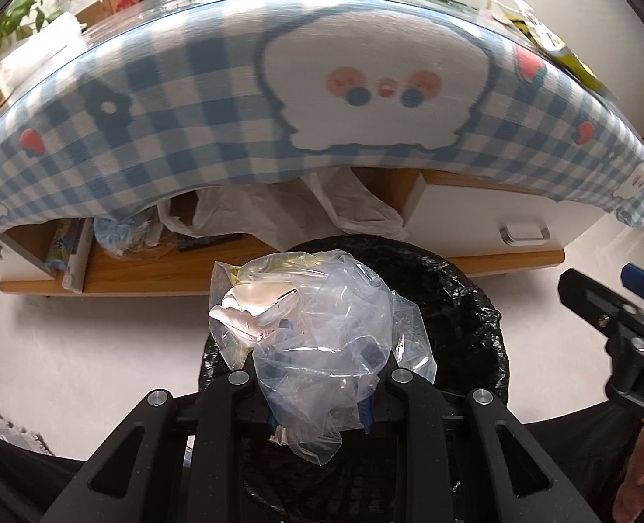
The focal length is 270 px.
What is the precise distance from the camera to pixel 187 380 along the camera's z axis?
41.4cm

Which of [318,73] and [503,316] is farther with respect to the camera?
[503,316]

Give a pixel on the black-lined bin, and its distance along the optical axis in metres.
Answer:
(465, 300), 0.229 metres

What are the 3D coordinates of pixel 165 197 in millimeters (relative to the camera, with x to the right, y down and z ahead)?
(-101, -42, 150)

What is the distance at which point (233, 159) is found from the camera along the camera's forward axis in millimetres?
131

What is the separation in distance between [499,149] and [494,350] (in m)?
0.18

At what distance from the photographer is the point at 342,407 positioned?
0.261 ft

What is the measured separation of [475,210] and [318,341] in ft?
0.81

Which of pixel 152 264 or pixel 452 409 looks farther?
pixel 152 264

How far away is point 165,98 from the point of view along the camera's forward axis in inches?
3.35

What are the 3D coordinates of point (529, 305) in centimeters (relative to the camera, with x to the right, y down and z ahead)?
(50.8, 10.6, 50.8)

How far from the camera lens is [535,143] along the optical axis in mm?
116

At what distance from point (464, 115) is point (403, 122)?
0.03 m

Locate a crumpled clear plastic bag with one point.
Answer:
(316, 326)

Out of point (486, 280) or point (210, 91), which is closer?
point (210, 91)

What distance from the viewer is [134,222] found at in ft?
0.96

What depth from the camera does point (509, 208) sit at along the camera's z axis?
0.25 metres

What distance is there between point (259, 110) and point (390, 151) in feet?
0.24

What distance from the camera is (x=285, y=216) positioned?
10.87 inches
